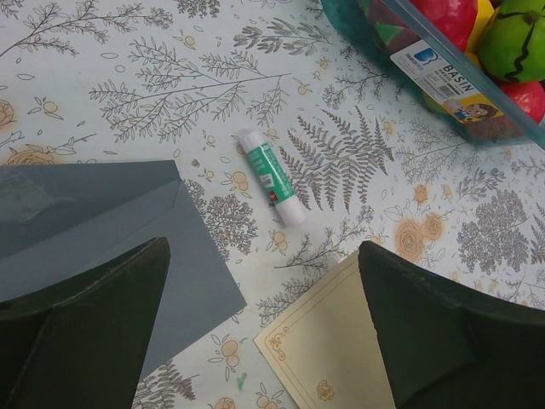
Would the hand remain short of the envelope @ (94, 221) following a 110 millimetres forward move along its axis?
no
